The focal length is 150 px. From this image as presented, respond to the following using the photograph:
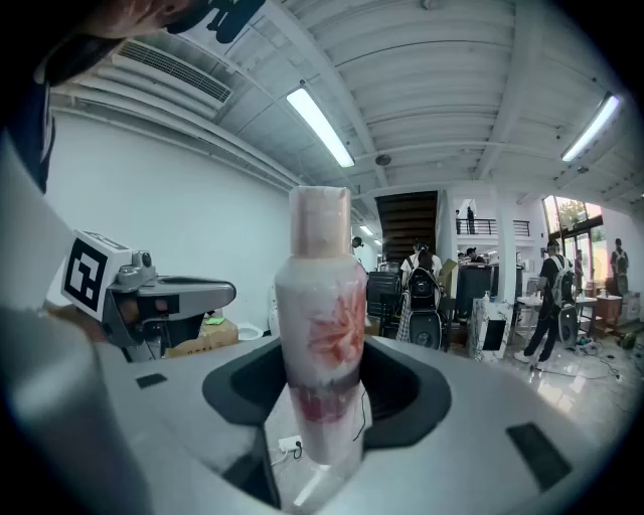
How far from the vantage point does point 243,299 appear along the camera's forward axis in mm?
2062

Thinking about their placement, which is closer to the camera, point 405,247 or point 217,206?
point 217,206

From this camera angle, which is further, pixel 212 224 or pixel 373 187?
pixel 373 187

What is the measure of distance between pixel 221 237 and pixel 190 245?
42.0 cm

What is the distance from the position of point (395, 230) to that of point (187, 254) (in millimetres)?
4099

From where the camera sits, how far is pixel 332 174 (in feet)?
8.291

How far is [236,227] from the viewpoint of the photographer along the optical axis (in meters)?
1.970

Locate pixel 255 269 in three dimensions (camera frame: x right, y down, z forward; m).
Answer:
(-1.078, 0.125, 2.260)

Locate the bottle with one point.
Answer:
(320, 332)

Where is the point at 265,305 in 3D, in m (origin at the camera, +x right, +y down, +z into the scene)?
(-0.988, 0.745, 2.410)

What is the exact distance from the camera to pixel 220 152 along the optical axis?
60.40 inches

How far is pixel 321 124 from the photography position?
1.174 m

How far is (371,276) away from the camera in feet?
9.647

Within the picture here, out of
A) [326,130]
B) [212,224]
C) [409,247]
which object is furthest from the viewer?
[409,247]

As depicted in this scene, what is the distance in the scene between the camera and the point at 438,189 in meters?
2.242

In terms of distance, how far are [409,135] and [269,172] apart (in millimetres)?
2018

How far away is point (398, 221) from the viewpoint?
337.7 centimetres

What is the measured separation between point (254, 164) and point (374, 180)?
83.57 inches
